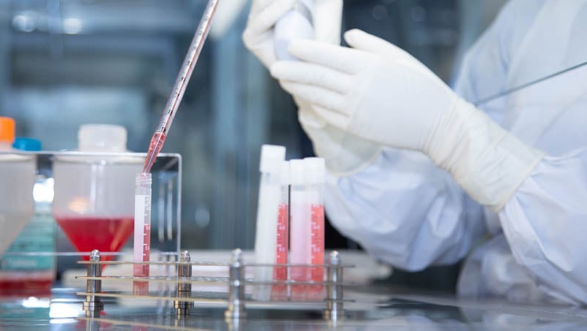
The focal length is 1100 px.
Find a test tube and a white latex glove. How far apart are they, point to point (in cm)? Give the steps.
Test tube: at (267, 219), depth ≈ 89.9 cm
White latex glove: at (407, 111), depth ≈ 108.4 cm
Difference across the image ≈ 16.2 cm
Depth difference = 108.4 - 89.9 = 18.5 cm
Total distance = √(difference across the image² + depth difference²) = √(16.2² + 18.5²) = 24.6 cm
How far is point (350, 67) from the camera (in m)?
1.098
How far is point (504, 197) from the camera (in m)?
1.075
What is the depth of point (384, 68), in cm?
109.2
